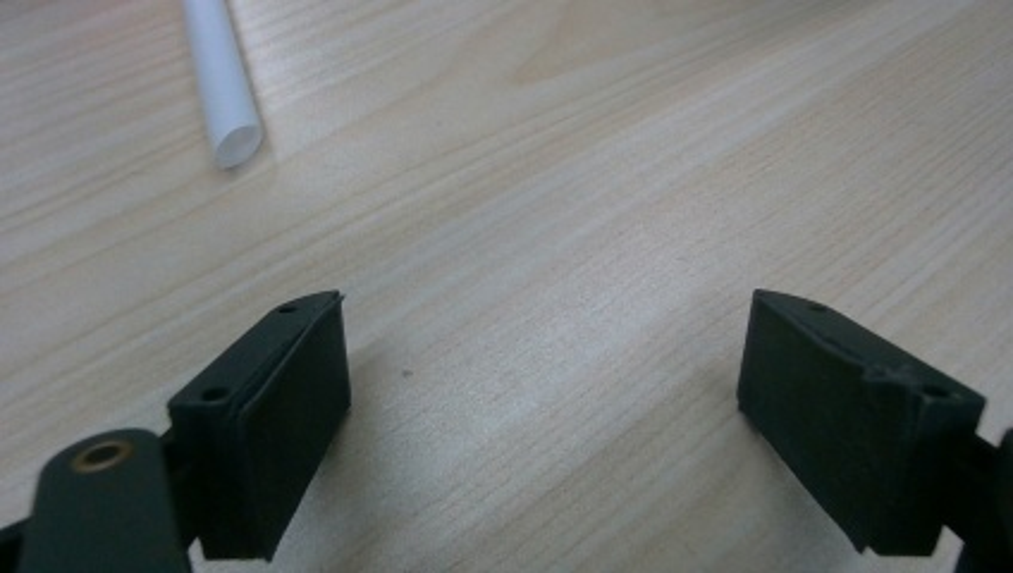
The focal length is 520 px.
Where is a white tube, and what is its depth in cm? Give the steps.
Location: (230, 118)
Edges: (200, 86), (244, 77)
Size in pixels = sqrt((244 - 200)^2 + (86 - 77)^2) = 45 px
Actual size: about 1.1 cm
Depth = focal length * actual size / size in pixels = 520 * 1.1 / 45 = 12.7 cm
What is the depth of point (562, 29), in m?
0.159
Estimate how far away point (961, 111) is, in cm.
14.6
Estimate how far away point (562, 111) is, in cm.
14.2
